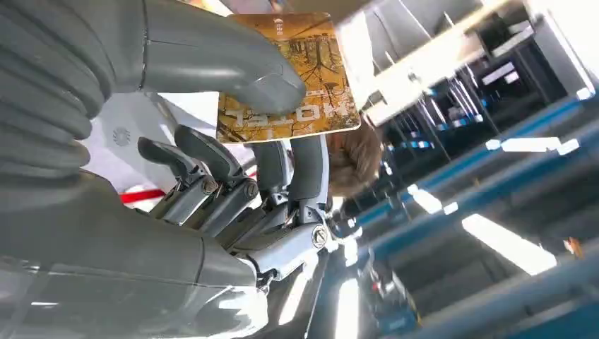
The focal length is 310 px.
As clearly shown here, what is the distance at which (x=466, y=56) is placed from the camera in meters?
2.536

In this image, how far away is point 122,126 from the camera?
1.402 meters

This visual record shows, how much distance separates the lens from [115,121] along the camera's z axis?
4.607 feet

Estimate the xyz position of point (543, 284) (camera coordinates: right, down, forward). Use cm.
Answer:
(155.6, 72.0, 193.1)

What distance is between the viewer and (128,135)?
4.606 ft

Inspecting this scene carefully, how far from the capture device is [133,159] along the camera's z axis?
141.4 cm

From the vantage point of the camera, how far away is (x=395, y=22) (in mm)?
2415

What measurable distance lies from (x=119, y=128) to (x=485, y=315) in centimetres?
242.6

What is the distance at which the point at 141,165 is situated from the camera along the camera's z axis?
4.628 ft

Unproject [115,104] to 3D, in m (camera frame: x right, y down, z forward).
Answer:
(-0.848, -0.311, 1.395)

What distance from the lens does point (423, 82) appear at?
2.730 metres

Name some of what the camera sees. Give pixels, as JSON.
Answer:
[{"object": "card", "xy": [323, 65]}]
